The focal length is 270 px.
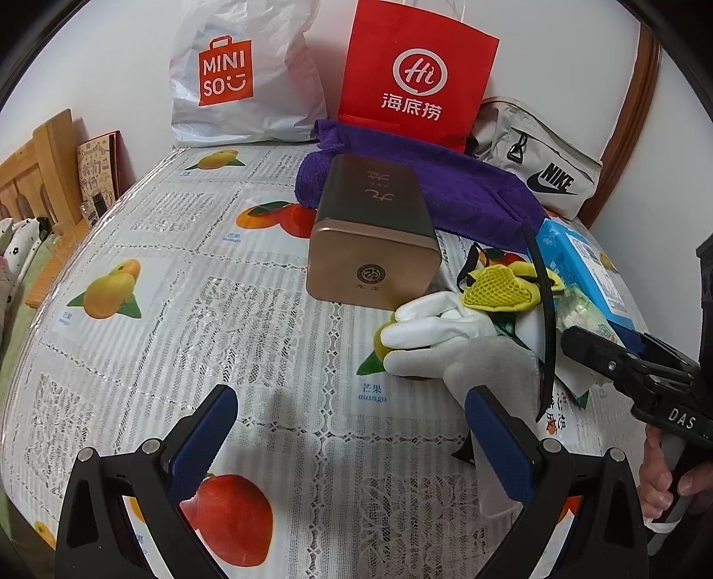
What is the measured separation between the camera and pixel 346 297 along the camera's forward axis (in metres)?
0.189

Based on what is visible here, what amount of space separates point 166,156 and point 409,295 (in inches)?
17.04

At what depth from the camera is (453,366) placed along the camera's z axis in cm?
15.1

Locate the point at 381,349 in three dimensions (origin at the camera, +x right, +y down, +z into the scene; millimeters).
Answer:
(19, 26, 177)

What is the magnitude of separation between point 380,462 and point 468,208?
24.9 cm

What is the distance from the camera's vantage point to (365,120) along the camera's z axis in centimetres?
37.1

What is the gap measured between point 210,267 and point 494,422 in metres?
0.209

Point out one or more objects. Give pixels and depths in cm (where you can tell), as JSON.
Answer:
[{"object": "translucent pouch", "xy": [495, 370], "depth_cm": 14.2}, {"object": "white glove", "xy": [428, 334], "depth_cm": 16.7}, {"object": "white Miniso bag", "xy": [241, 76]}, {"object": "bronze tin box", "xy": [374, 250], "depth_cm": 15.7}, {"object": "fruit-print tablecloth", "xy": [187, 312], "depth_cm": 16.5}]

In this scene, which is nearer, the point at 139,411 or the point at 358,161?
the point at 139,411

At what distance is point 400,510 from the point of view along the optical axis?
0.118 metres

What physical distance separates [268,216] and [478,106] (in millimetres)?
389

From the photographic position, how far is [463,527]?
0.112 meters

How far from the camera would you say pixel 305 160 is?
0.779 feet

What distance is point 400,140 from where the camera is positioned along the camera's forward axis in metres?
0.373

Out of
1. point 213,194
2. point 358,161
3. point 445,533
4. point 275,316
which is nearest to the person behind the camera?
point 445,533

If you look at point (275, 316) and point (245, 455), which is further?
point (275, 316)

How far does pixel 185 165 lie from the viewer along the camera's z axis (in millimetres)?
291

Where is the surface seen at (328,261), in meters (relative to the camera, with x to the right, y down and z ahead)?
(-0.015, -0.029, 0.165)
